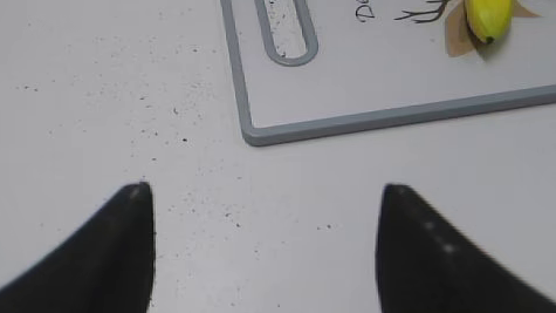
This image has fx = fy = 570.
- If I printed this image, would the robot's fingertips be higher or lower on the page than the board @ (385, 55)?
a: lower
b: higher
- a
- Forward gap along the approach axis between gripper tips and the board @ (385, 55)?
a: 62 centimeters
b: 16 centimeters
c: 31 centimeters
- c
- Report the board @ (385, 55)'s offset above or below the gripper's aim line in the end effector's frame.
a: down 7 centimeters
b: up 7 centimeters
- a
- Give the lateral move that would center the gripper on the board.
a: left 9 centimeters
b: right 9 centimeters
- b
